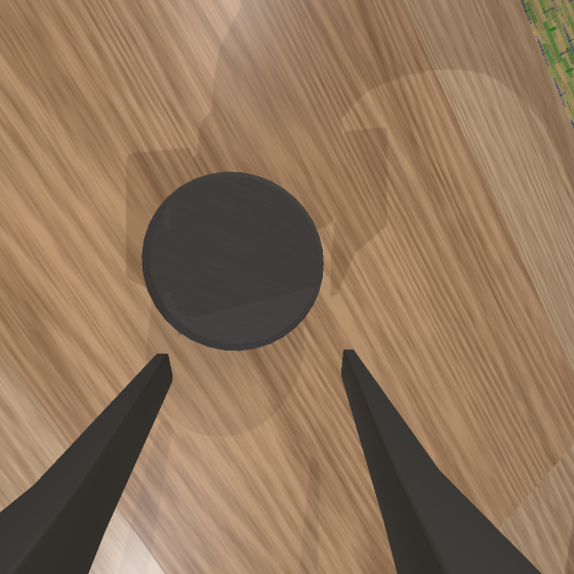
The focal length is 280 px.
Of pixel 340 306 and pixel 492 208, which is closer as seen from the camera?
pixel 340 306

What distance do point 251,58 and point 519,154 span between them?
21.9 centimetres

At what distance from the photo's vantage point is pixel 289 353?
168mm

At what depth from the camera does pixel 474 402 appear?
0.204 meters

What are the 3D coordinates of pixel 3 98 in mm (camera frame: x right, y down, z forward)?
(-137, -91, 134)

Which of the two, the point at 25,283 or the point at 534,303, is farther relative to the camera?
the point at 534,303

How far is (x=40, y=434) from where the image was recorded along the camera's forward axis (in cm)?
13.4

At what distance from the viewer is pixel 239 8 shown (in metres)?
0.166

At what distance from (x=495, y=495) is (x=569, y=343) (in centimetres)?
13.8

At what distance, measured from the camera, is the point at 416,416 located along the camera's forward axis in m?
0.190

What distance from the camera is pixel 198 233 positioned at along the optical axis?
122 mm

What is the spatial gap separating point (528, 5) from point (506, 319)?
2178 millimetres

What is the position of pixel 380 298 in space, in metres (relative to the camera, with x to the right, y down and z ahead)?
(0.063, 0.008, 0.186)

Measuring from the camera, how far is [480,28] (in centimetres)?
21.6

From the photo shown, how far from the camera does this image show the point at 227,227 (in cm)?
12.6

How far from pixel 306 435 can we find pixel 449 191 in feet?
0.646

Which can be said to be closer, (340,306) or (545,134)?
(340,306)
